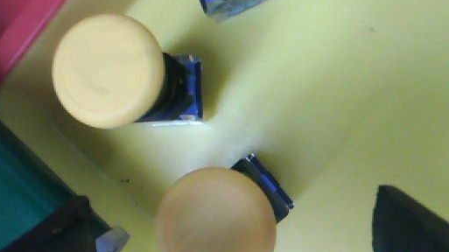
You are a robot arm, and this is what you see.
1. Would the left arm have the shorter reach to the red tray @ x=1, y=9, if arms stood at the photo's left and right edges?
yes
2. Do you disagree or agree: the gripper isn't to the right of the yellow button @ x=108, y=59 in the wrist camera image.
disagree
